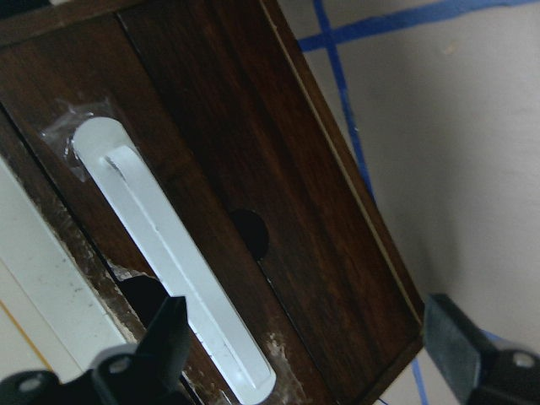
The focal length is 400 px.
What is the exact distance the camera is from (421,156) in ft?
0.86

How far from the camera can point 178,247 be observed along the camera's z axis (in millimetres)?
224

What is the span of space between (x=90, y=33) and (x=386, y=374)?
12.67 inches

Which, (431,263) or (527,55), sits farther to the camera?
(431,263)

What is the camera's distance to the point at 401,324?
33.2 centimetres

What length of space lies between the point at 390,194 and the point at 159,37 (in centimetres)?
19.7

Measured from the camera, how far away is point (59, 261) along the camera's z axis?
22.0cm

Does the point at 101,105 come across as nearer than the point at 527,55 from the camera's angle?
No

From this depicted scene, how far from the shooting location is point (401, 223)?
31.4cm

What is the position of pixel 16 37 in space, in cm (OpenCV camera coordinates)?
(-13.8, -8.7, 20.9)

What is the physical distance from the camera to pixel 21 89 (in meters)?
0.21

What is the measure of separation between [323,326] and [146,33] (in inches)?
9.22

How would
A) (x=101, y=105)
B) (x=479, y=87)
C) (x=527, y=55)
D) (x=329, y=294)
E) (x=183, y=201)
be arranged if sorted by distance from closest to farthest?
1. (x=527, y=55)
2. (x=479, y=87)
3. (x=101, y=105)
4. (x=183, y=201)
5. (x=329, y=294)

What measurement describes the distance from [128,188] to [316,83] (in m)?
0.16

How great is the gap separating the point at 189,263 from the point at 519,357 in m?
0.17

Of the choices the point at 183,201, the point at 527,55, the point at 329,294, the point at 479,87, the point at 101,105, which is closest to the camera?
the point at 527,55

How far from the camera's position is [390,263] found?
327mm

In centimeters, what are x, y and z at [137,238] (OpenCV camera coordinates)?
(-7.9, 2.1, 22.5)

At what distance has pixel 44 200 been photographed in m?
0.21

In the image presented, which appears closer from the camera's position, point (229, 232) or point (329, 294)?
point (229, 232)

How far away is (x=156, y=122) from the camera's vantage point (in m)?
0.24

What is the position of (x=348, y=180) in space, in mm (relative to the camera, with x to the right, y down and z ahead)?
(57, -16, 311)

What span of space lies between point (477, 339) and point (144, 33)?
0.774 ft
